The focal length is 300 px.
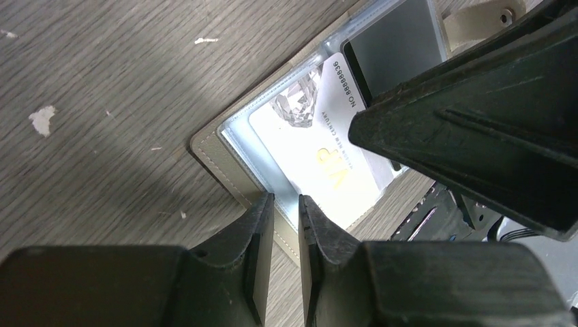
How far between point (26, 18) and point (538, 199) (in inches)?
7.03

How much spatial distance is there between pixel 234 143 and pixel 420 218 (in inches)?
6.41

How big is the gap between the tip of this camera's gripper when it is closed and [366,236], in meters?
0.082

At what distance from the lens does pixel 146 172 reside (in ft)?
0.400

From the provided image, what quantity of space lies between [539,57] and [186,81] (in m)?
0.122

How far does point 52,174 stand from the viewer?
10.7cm

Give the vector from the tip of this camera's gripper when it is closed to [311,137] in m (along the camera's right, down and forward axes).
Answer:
(0.014, -0.033, 0.005)

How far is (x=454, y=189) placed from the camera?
0.110 meters

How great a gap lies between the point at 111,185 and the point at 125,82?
41 mm

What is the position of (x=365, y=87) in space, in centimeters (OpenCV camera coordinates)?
(4.3, -4.3, 16.3)

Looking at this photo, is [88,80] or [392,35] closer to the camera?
[88,80]

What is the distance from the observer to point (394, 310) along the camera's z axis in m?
0.030

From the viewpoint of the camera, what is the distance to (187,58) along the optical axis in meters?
0.118

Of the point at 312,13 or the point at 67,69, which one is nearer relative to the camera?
the point at 67,69

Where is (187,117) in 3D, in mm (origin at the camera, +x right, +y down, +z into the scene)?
(-43, -20, 124)

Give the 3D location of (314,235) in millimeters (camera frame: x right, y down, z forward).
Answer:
(8, 22, 91)

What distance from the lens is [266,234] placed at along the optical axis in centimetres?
11.2

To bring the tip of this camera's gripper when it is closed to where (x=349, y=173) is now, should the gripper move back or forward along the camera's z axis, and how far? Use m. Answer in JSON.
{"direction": "forward", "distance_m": 0.023}

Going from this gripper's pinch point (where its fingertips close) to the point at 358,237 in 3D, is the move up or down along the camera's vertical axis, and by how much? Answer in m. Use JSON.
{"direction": "down", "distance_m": 0.030}

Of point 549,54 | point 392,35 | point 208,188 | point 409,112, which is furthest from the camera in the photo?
point 392,35

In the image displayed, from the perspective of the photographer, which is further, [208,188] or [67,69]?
[208,188]

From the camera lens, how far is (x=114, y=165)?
4.54 inches

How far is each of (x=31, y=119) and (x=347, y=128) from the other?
0.136 metres

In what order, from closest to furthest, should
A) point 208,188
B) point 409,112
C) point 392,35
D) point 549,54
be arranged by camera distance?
point 549,54
point 409,112
point 208,188
point 392,35

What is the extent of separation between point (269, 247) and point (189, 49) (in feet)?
0.294

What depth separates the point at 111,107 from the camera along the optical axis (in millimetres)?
110

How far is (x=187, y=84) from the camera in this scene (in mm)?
121
